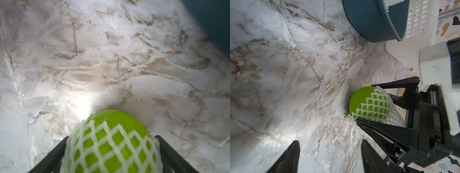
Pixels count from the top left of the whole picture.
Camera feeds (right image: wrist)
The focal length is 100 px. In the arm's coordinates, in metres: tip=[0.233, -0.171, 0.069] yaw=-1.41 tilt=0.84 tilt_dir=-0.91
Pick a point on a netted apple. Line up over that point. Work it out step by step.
Netted apple: at (366, 103)
Going straight down, the gripper lands at: (302, 125)
Offset right in the image ≈ 0.094 m
Offset up in the image ≈ 0.021 m
Image right, in the arm's axes = (cos(yaw), sin(yaw)) = (cos(-1.41), sin(-1.41)) = (0.160, -0.987)
Image up, in the arm's axes = (-sin(yaw), cos(yaw)) = (0.987, 0.160)
Move = offset right * image right + offset up * image up = 0.094 * (0.160, -0.987) + 0.021 * (0.987, 0.160) = (0.036, -0.089) m
Target = tip + move = (0.233, -0.171) + (0.036, -0.089) = (0.269, -0.260) m
Distance to move = sqrt(0.036^2 + (-0.089)^2) = 0.096 m
Lined up to begin with (within 0.02 m)? 0.096 >= 0.02, so no
